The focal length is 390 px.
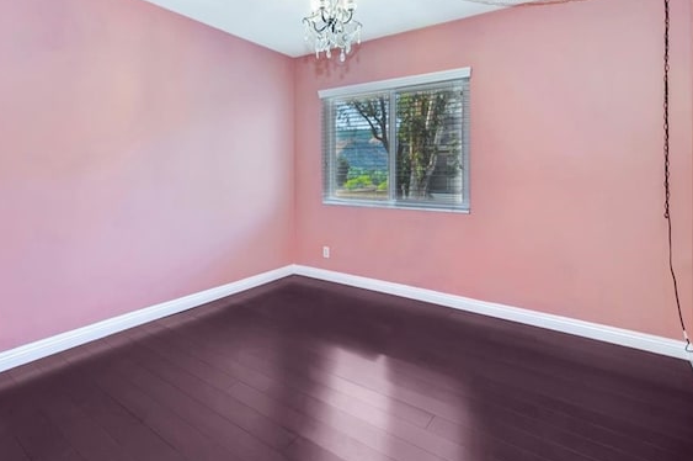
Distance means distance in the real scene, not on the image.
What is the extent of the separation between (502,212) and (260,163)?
2385 millimetres

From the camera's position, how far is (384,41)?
376 cm

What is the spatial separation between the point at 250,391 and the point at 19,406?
46.1 inches

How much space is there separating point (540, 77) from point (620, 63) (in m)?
0.48

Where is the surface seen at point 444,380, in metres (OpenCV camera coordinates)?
(0.57, 0.87, 2.30)

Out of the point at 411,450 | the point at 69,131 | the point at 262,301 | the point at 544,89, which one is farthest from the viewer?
the point at 262,301

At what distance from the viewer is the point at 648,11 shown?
2.63m

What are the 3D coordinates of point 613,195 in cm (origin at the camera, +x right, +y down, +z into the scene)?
(184, -24, 281)

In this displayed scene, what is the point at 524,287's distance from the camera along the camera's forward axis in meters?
3.20

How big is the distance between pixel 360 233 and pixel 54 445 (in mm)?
2965

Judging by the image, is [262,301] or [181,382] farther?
[262,301]

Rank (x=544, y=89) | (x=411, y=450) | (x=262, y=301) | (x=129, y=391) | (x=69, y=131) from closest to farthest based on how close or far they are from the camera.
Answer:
1. (x=411, y=450)
2. (x=129, y=391)
3. (x=69, y=131)
4. (x=544, y=89)
5. (x=262, y=301)

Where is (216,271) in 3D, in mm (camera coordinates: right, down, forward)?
(-1240, 392, 3653)

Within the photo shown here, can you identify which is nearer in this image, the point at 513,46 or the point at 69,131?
the point at 69,131

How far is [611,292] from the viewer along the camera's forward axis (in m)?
2.86

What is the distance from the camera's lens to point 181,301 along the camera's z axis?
10.9ft

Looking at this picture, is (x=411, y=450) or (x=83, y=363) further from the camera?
(x=83, y=363)

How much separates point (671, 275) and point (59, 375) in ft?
12.7

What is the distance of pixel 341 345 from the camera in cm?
274

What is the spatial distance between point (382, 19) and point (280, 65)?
1350 mm

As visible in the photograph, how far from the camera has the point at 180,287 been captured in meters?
3.34

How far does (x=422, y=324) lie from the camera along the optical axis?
3137 millimetres

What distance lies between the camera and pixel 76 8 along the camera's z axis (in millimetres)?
2515
